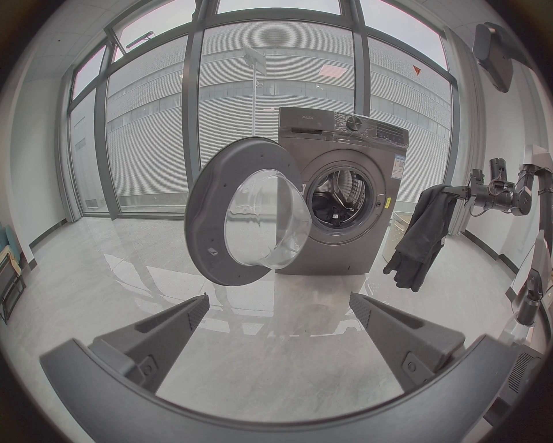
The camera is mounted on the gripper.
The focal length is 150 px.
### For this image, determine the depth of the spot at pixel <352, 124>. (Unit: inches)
It's 18.8 inches away.

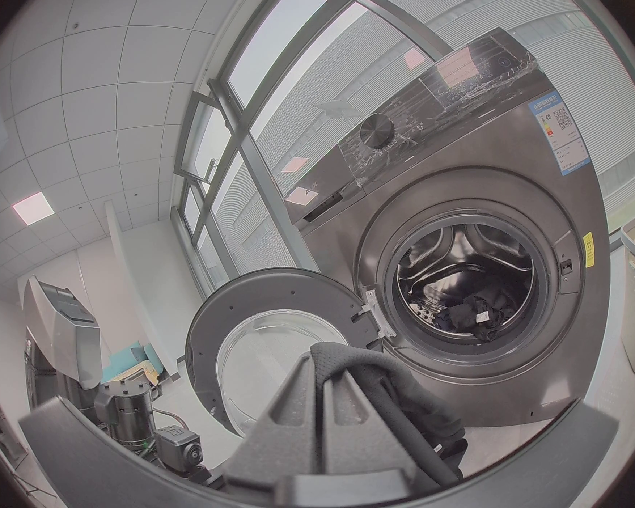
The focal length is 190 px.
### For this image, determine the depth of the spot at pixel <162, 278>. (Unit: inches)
It's 117.3 inches away.

